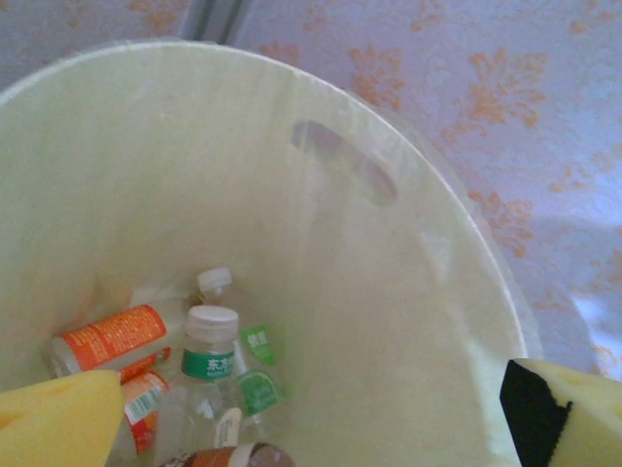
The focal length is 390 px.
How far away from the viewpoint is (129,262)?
0.318m

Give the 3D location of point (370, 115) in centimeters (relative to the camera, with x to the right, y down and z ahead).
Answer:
(3.7, -7.3, 24.1)

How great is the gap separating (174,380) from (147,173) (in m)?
0.175

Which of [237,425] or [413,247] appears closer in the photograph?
[413,247]

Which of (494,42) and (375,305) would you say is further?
(375,305)

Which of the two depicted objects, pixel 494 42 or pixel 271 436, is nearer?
pixel 494 42

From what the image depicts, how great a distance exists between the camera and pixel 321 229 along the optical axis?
1.010ft

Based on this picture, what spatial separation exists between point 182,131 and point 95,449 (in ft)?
0.573

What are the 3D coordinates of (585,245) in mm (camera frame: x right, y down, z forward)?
(182, 8, 258)

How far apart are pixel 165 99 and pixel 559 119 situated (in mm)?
230

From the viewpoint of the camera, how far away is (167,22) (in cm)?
33.5

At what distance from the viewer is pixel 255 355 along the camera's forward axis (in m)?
0.366

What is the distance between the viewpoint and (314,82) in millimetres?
231

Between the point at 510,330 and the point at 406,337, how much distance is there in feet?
0.240

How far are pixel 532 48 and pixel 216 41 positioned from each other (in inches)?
10.28

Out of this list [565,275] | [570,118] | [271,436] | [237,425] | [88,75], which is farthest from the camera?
[271,436]

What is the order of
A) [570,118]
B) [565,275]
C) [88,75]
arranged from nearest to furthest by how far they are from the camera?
[88,75] → [570,118] → [565,275]

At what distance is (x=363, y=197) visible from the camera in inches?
11.04

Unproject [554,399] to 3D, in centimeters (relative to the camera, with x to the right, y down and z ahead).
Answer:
(4.6, 3.1, 7.3)

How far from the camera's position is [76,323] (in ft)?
0.992

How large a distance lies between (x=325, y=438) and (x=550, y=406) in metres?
0.265

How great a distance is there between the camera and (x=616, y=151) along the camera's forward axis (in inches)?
9.00

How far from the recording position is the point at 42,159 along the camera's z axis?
0.510ft
